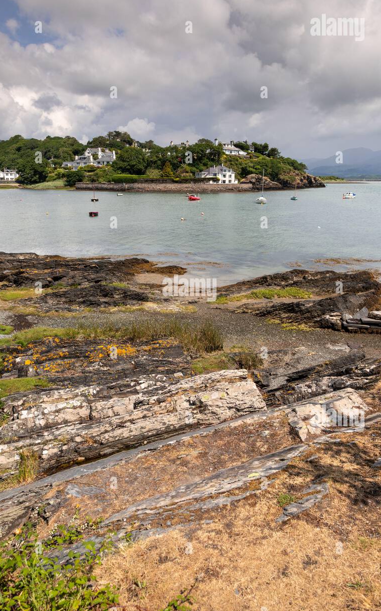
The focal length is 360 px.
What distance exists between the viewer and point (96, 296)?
25684 millimetres

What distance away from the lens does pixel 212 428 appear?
918 cm

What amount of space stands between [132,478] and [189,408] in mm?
2702

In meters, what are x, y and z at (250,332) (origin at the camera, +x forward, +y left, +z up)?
(19.52, -3.24, -1.47)

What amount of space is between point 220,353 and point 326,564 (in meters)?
11.0

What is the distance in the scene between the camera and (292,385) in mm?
12293

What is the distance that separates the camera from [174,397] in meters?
10.0

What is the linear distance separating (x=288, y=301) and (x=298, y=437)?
18085mm

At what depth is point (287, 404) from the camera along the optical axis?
10.7m

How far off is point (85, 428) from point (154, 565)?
471cm

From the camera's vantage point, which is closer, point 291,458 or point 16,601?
point 16,601

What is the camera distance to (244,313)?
76.2ft

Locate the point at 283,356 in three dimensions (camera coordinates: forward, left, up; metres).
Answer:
(15.74, -4.04, -2.21)

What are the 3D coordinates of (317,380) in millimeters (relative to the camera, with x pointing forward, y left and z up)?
(12408, -4333, -2560)

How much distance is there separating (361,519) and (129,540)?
3611 mm

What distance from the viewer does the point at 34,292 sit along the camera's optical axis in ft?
88.8

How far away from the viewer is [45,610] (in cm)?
404

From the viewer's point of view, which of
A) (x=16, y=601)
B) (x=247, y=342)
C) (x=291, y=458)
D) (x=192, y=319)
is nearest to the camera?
(x=16, y=601)

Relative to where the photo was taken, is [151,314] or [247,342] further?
[151,314]

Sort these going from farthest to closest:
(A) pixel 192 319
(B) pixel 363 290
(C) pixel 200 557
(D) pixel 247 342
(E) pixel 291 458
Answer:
(B) pixel 363 290
(A) pixel 192 319
(D) pixel 247 342
(E) pixel 291 458
(C) pixel 200 557

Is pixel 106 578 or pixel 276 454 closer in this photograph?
pixel 106 578

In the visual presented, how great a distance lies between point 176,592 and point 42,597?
162 cm

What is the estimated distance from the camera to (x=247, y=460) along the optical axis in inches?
311
